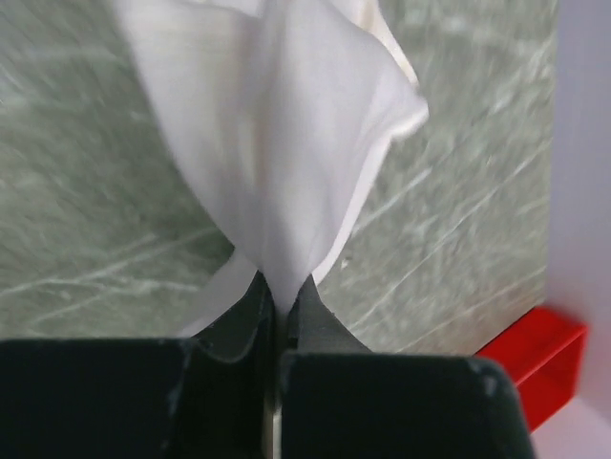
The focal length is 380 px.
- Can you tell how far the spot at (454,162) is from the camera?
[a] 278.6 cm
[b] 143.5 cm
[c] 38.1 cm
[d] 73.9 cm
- c
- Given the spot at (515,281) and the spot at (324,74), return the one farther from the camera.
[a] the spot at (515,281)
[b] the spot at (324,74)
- a
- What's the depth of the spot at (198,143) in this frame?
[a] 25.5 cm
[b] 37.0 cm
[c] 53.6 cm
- a
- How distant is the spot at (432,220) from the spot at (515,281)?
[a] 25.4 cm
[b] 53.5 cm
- a
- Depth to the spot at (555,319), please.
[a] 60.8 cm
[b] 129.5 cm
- a
